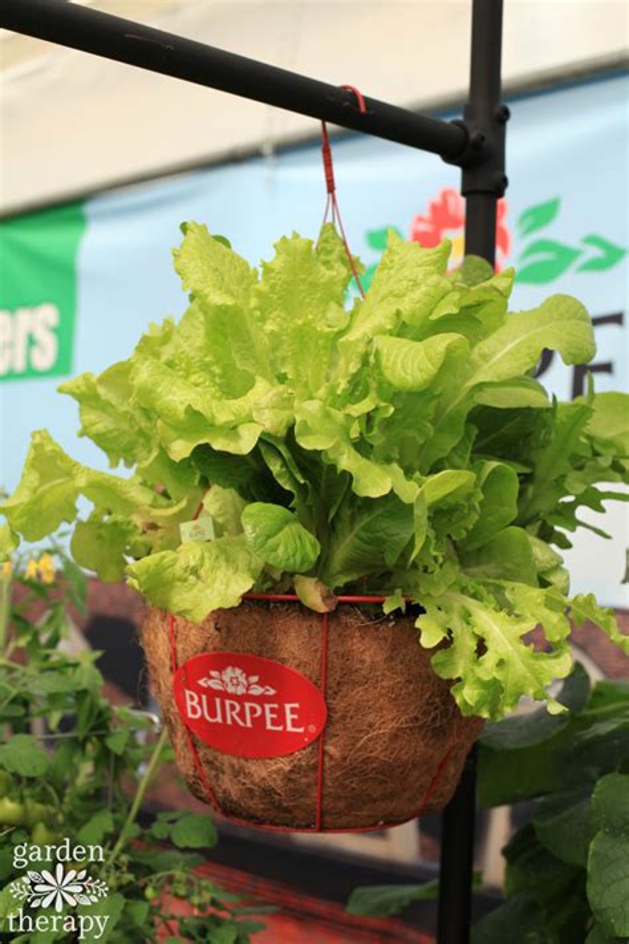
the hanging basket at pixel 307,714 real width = 0.28 m.
